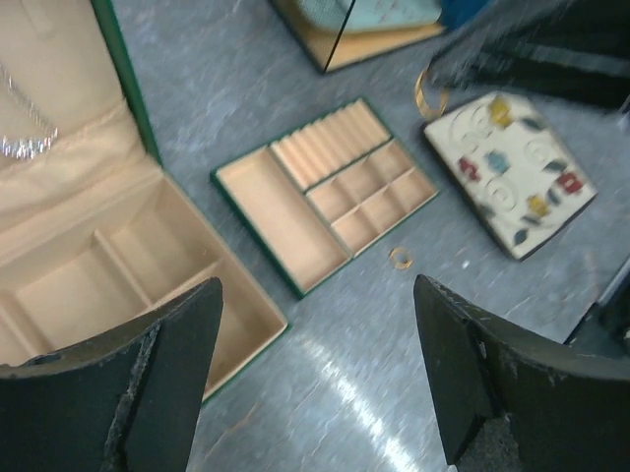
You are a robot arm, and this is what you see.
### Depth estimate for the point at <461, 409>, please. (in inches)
3.9 in.

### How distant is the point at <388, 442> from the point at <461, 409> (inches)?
12.1 in.

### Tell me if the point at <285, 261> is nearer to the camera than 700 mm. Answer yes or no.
Yes.

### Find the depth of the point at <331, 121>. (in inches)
17.6 in.

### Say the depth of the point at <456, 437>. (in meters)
0.102 m.

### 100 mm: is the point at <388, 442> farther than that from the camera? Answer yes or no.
Yes.

